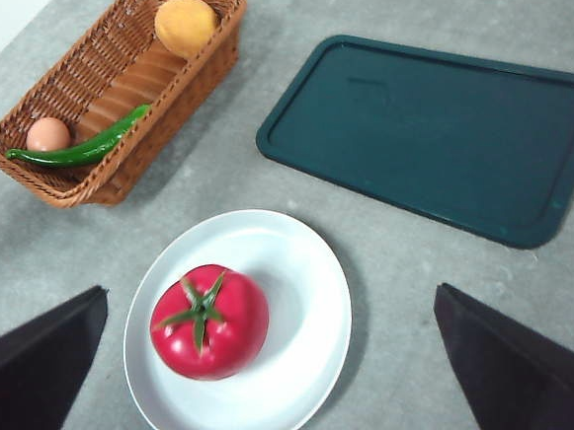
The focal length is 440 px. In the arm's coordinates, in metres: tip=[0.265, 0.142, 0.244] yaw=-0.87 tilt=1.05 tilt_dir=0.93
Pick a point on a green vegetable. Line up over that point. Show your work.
Green vegetable: at (88, 153)
Spot straight below the gripper: (390, 425)
Error right in the image ≈ -0.262 m
Error up in the image ≈ 0.256 m
Image right, in the arm's axes = (cos(yaw), sin(yaw)) = (cos(-0.87), sin(-0.87)) = (0.645, -0.764)
Image up, in the arm's axes = (-sin(yaw), cos(yaw)) = (0.764, 0.645)
Move = error right × image right + error up × image up = -0.262 × (0.645, -0.764) + 0.256 × (0.764, 0.645) = (0.027, 0.365) m
Goal = tip + move = (0.265, 0.142) + (0.027, 0.365) = (0.292, 0.507) m
Length of the move = √(0.027² + 0.365²) = 0.366 m
Lined up before the move (within 0.02 m)? 0.366 ≥ 0.02, so no
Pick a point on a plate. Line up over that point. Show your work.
Plate: at (281, 390)
Spot straight below the gripper: (390, 425)
Error right in the image ≈ -0.072 m
Error up in the image ≈ 0.025 m
Image right, in the arm's axes = (cos(yaw), sin(yaw)) = (cos(-0.87), sin(-0.87)) = (0.645, -0.764)
Image up, in the arm's axes = (-sin(yaw), cos(yaw)) = (0.764, 0.645)
Move = error right × image right + error up × image up = -0.072 × (0.645, -0.764) + 0.025 × (0.764, 0.645) = (-0.027, 0.071) m
Goal = tip + move = (0.265, 0.142) + (-0.027, 0.071) = (0.238, 0.213) m
Length of the move = √((-0.027)² + 0.071²) = 0.076 m
Lined up before the move (within 0.02 m)? 0.076 ≥ 0.02, so no
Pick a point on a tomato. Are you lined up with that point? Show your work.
Tomato: at (210, 319)
Spot straight below the gripper: (390, 425)
Error right in the image ≈ -0.100 m
Error up in the image ≈ 0.058 m
Image right, in the arm's axes = (cos(yaw), sin(yaw)) = (cos(-0.87), sin(-0.87)) = (0.645, -0.764)
Image up, in the arm's axes = (-sin(yaw), cos(yaw)) = (0.764, 0.645)
Move = error right × image right + error up × image up = -0.100 × (0.645, -0.764) + 0.058 × (0.764, 0.645) = (-0.020, 0.114) m
Goal = tip + move = (0.265, 0.142) + (-0.020, 0.114) = (0.245, 0.256) m
Length of the move = √((-0.020)² + 0.114²) = 0.116 m
Lined up (within 0.02 m)? 0.116 ≥ 0.02, so no
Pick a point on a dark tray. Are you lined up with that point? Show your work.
Dark tray: at (463, 141)
Spot straight below the gripper: (390, 425)
Error right in the image ≈ 0.092 m
Error up in the image ≈ 0.204 m
Image right, in the arm's axes = (cos(yaw), sin(yaw)) = (cos(-0.87), sin(-0.87)) = (0.645, -0.764)
Image up, in the arm's axes = (-sin(yaw), cos(yaw)) = (0.764, 0.645)
Move = error right × image right + error up × image up = 0.092 × (0.645, -0.764) + 0.204 × (0.764, 0.645) = (0.215, 0.061) m
Goal = tip + move = (0.265, 0.142) + (0.215, 0.061) = (0.480, 0.203) m
Length of the move = √(0.215² + 0.061²) = 0.223 m
Lined up (within 0.02 m)? 0.223 ≥ 0.02, so no
